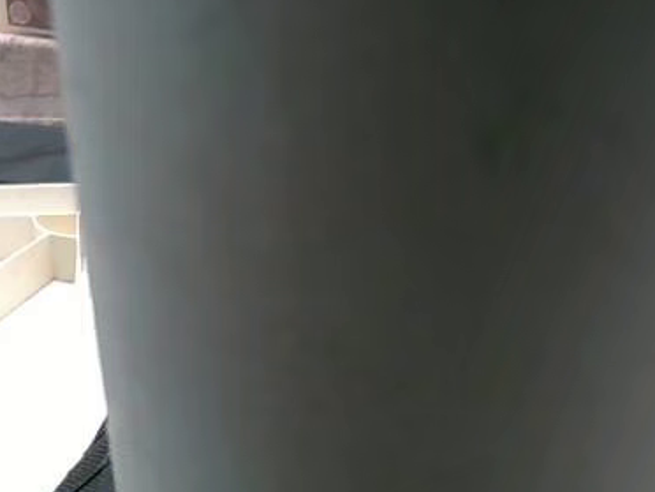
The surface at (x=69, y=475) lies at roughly 7.7 cm from the camera.
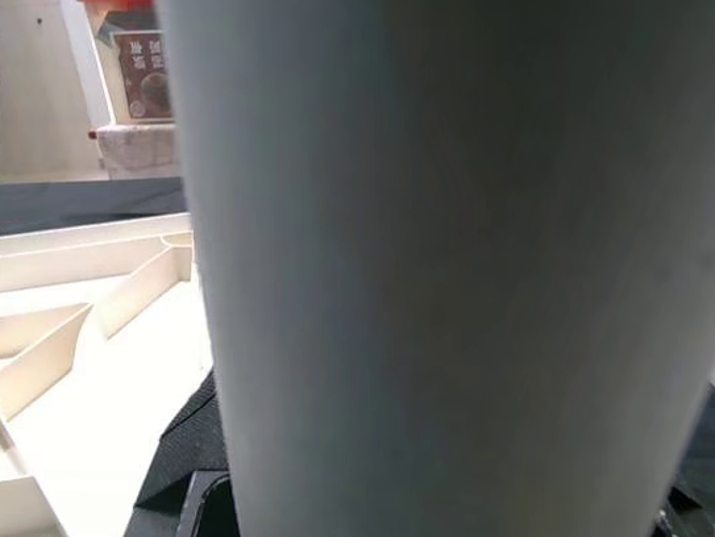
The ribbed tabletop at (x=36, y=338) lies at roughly 34.7 cm from the camera.
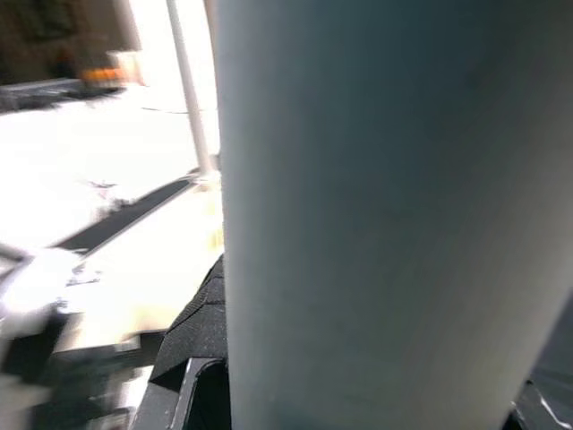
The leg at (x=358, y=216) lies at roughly 4.2 cm from the camera.
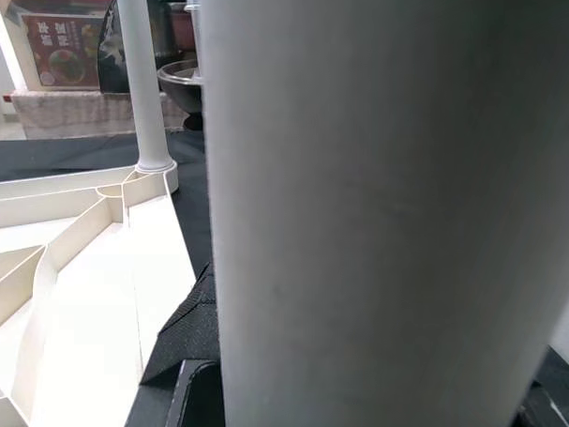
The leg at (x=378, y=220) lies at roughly 4.4 cm from the camera.
